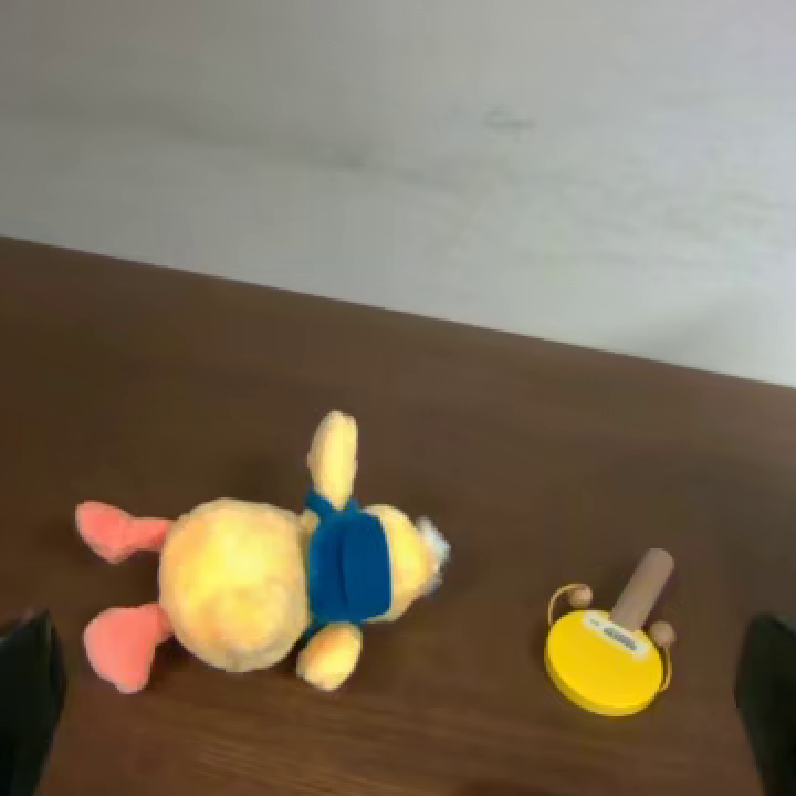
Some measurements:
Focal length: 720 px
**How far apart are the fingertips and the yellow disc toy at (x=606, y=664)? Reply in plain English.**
24.6 cm in a straight line.

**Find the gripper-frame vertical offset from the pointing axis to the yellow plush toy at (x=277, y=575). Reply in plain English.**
Shift 10.7 cm down.

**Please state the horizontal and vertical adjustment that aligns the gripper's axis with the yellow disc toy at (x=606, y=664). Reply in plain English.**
It's 8.8 cm right and 16.7 cm down in the gripper's frame.

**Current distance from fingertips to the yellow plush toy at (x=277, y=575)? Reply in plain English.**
It's 18.5 cm.

